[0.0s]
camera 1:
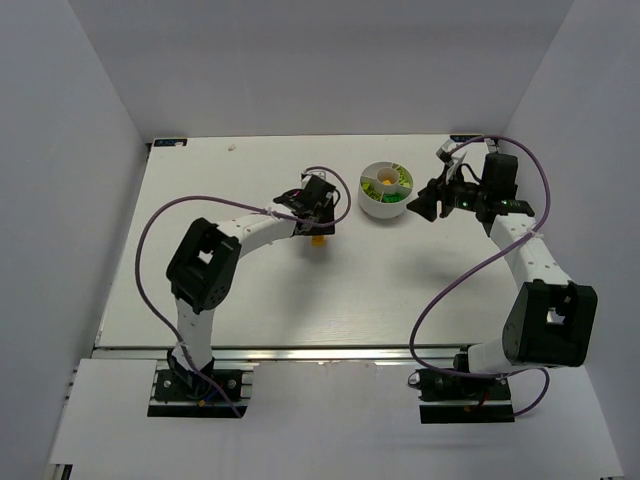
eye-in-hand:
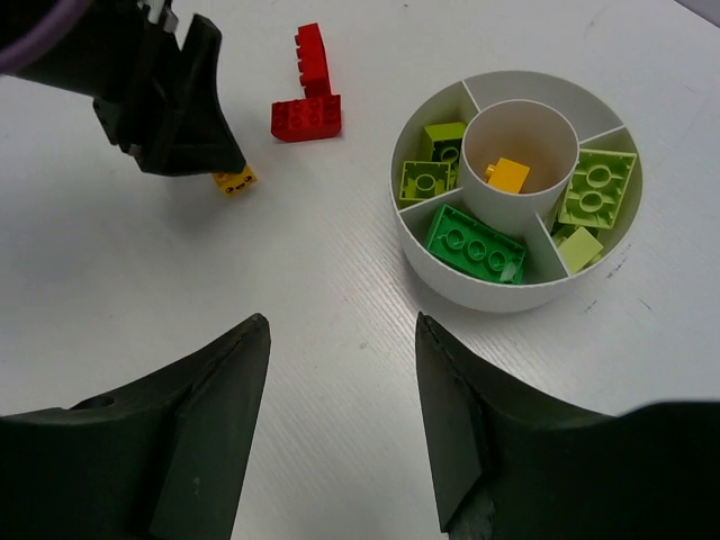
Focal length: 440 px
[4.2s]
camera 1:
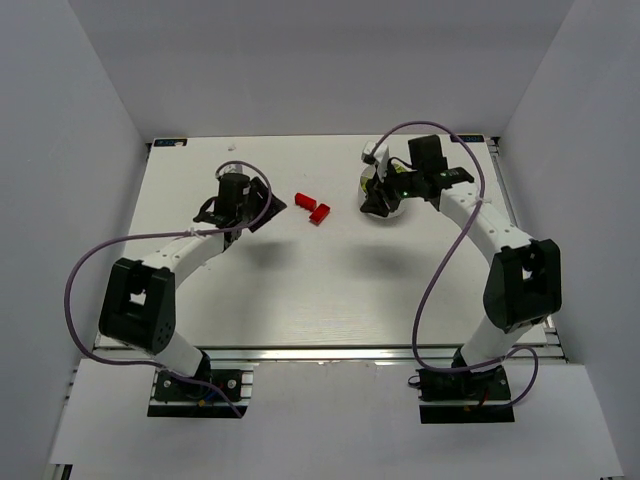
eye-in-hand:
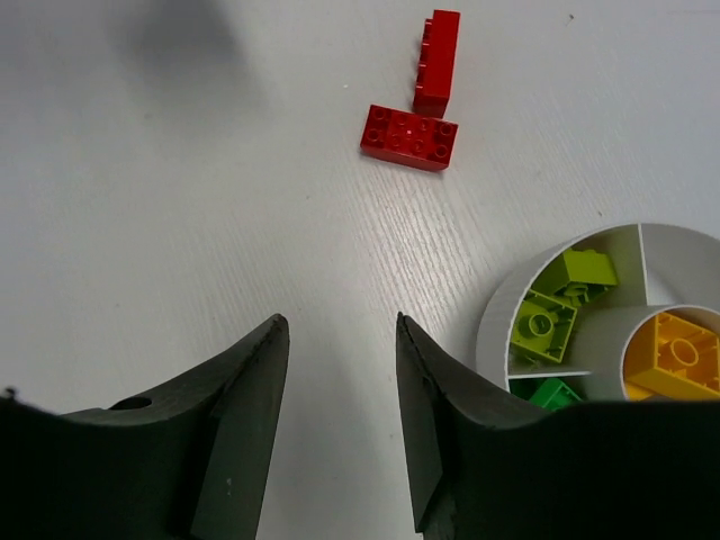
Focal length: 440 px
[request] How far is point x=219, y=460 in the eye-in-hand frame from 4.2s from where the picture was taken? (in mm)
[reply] 79 mm
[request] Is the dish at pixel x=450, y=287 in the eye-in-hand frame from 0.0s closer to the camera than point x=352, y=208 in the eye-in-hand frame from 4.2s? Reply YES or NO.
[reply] YES
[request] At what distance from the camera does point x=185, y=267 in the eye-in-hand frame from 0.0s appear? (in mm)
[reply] 381 mm
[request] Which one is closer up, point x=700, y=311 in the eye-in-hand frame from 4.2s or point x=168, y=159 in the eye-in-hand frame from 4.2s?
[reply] point x=700, y=311 in the eye-in-hand frame from 4.2s
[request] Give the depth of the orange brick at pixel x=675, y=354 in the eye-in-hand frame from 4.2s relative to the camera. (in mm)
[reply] 201 mm
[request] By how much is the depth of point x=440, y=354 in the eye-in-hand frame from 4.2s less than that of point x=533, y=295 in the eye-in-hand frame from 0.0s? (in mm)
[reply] 147 mm
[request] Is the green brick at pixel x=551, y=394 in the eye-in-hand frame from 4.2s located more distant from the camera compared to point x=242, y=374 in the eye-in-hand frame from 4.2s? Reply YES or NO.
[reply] YES
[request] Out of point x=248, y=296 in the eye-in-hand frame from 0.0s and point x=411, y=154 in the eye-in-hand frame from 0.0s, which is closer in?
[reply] point x=411, y=154 in the eye-in-hand frame from 0.0s
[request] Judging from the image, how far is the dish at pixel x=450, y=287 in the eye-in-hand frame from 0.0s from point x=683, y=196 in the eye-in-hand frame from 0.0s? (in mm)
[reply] 216 mm
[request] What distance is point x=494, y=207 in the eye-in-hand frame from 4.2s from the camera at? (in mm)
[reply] 318 mm
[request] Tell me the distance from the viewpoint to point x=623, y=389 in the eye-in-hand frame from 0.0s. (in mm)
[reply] 304 mm
